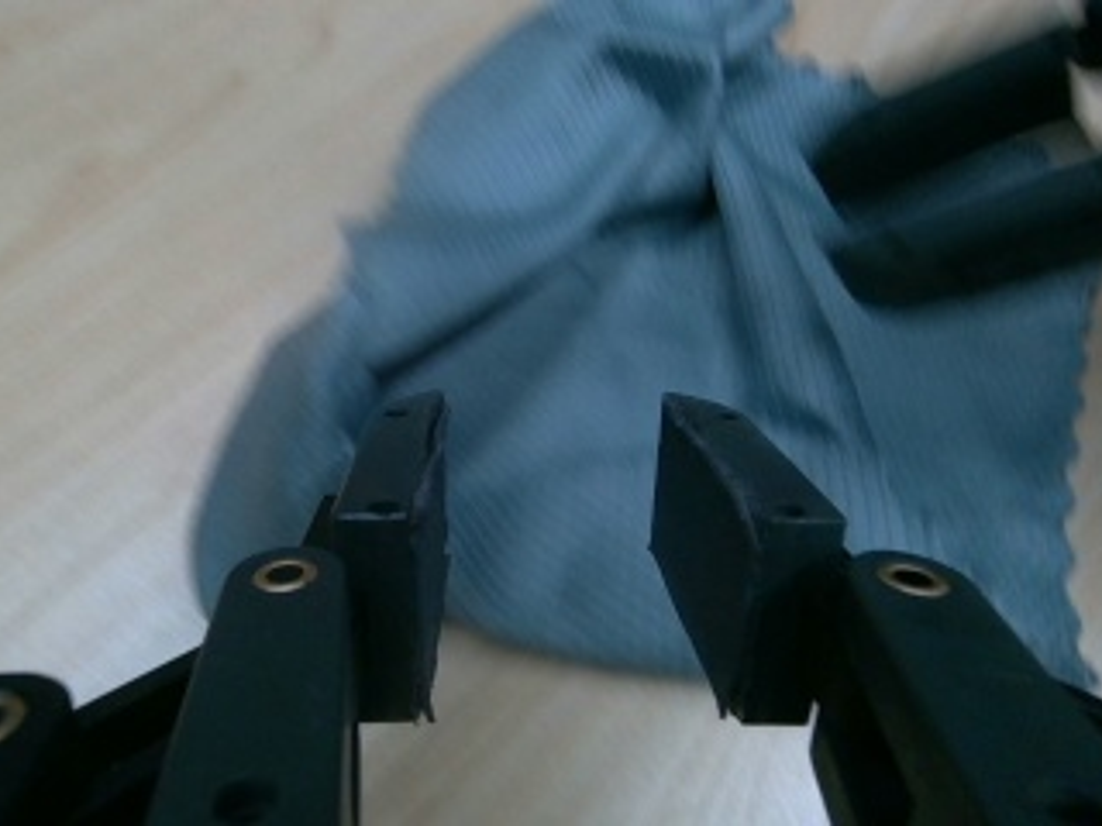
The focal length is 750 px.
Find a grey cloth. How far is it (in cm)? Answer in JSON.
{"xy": [587, 273], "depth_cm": 18.3}
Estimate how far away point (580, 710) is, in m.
0.140
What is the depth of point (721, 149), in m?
0.195
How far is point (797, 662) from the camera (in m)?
0.075
